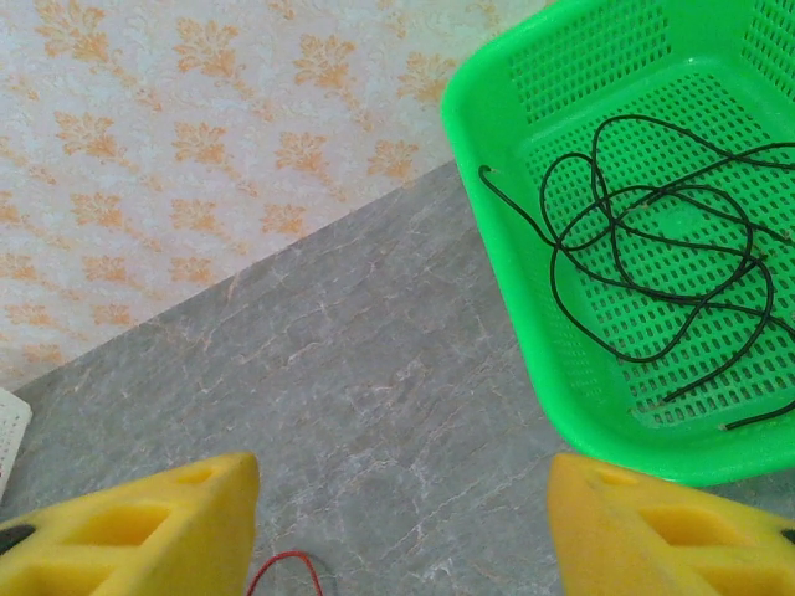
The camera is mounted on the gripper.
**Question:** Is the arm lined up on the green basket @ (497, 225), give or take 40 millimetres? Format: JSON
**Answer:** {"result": false}

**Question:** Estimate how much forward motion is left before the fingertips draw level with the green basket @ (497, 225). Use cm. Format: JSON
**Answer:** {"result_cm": 24.9}

